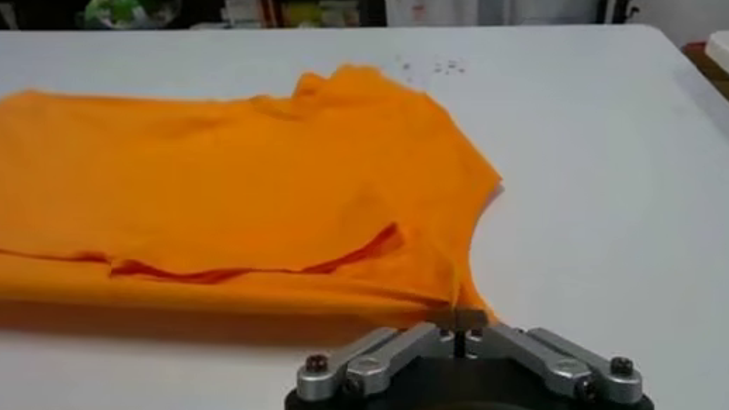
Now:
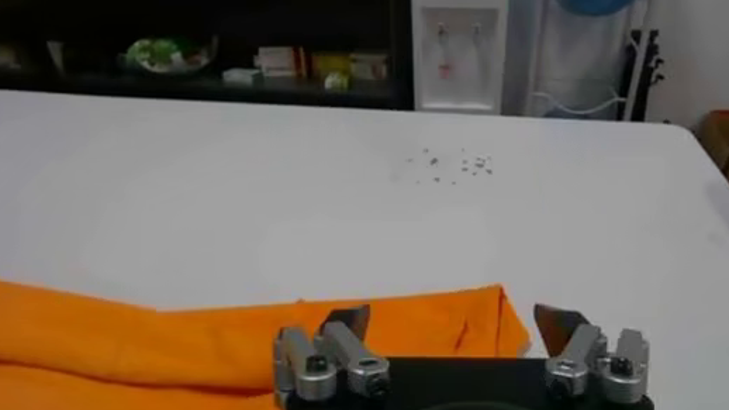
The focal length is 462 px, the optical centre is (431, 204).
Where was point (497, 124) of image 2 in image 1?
[469, 33]
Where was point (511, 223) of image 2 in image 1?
[484, 109]
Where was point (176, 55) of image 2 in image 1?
[138, 10]
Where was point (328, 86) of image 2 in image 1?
hidden
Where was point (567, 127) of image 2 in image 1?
[539, 32]
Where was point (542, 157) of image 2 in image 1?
[514, 57]
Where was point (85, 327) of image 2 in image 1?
[64, 213]
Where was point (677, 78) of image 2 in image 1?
[652, 11]
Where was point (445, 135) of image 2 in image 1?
[417, 45]
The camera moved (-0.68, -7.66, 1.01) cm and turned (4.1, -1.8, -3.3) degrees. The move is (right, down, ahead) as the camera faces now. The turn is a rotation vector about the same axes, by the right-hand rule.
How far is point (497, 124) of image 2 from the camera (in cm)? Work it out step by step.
Match in image 1: (469, 33)
Lens distortion: small
Corrected for the turn = (469, 33) rotated by (-4.1, 1.8, 3.3) degrees = (491, 72)
Disparity in y = 72 - 124 = -52 px
Pixels from centre = 72 - 204 = -132 px
Depth = (focal length * move down - pixels from centre * move ahead) / disparity = (462 * (-7.66) - (-132) * 1.01) / (-52) = (-3538.92 - (-133.32)) / (-52) = -3405.6 / (-52) = 65.5 cm
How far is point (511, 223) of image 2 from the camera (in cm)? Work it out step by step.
Match in image 1: (484, 109)
Lens distortion: small
Corrected for the turn = (484, 109) rotated by (-4.1, 1.8, 3.3) degrees = (502, 146)
Disparity in y = 146 - 223 = -77 px
Pixels from centre = 146 - 204 = -58 px
Depth = (focal length * move down - pixels from centre * move ahead) / disparity = (462 * (-7.66) - (-58) * 1.01) / (-77) = (-3538.92 - (-58.58)) / (-77) = -3480.34 / (-77) = 45.2 cm
